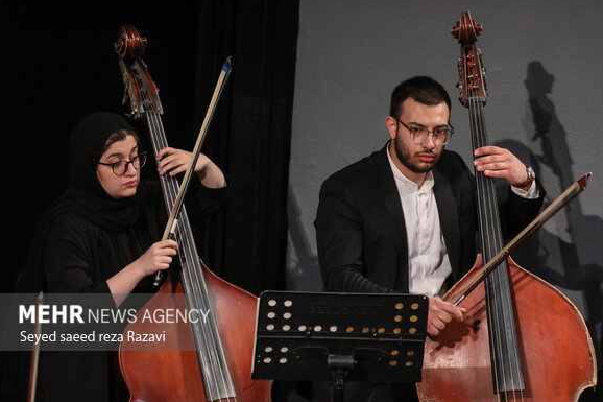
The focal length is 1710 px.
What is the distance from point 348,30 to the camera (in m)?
6.78

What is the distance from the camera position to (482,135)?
521 centimetres

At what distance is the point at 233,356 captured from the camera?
472 centimetres

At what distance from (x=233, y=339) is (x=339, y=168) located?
6.91 ft

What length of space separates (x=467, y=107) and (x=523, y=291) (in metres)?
0.75

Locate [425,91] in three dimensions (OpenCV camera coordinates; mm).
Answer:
(396, -351, 5478)

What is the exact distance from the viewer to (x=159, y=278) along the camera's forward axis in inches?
184

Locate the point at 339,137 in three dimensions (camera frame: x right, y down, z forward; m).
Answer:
(0.15, -0.25, 6.77)

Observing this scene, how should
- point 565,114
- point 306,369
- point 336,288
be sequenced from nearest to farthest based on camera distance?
point 306,369
point 336,288
point 565,114

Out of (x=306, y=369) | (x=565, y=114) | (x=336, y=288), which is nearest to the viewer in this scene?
(x=306, y=369)

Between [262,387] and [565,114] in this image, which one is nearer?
[262,387]

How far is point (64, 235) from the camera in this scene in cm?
481

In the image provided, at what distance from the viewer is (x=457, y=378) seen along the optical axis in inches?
186

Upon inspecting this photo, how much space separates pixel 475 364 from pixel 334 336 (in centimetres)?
64

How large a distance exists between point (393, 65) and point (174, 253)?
235 cm

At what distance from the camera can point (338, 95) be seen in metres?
6.77

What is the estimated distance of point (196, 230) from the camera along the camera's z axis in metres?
6.42

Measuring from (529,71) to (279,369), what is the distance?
2.64 meters

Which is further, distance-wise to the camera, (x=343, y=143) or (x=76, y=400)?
(x=343, y=143)

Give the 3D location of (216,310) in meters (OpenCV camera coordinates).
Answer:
(-0.24, 0.31, 4.79)

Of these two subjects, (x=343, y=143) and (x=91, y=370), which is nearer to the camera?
(x=91, y=370)

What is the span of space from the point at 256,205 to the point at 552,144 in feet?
3.83

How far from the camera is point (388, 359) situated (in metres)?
4.37
